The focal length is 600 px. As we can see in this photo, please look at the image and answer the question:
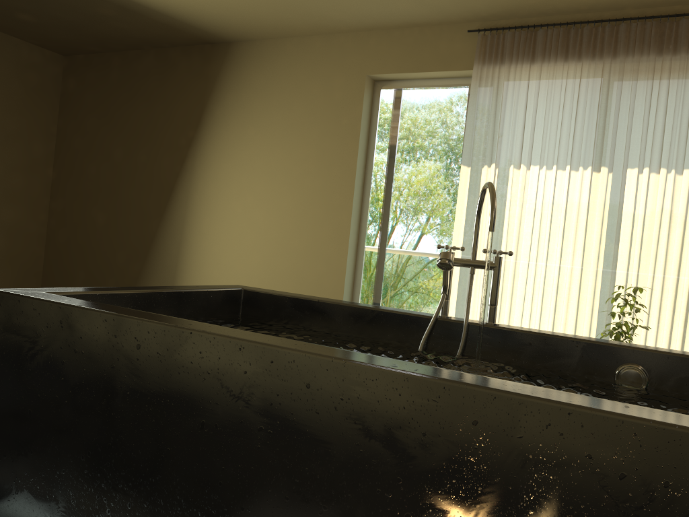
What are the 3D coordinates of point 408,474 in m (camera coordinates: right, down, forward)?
(0.11, 0.39, 1.03)

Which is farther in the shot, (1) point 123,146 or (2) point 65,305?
(1) point 123,146

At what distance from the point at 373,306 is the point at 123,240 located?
168 inches

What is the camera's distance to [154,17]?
4.87m

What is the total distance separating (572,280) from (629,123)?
105 centimetres

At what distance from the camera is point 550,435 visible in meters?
0.93

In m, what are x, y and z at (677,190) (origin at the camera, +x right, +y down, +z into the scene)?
(2.02, -0.36, 3.62)

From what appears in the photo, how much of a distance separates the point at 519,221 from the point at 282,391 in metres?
3.22

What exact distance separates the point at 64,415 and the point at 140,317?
33 centimetres

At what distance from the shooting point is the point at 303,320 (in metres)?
2.26

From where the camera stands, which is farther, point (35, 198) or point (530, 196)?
point (35, 198)

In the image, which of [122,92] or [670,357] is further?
[122,92]

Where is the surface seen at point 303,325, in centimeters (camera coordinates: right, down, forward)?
(-15, 29, 226)

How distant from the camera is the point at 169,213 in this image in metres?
5.53

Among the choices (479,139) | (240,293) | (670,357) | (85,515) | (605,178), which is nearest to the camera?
(85,515)

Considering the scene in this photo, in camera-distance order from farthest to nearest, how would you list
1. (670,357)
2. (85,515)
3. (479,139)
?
(479,139) > (670,357) > (85,515)

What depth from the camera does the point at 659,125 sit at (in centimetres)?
369

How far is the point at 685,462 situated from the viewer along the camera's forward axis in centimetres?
85

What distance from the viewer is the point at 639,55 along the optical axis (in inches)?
148

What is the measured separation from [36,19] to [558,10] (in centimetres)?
432

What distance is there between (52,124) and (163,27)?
1.99 meters

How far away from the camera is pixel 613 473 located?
886 mm

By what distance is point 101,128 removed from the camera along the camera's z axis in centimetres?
599
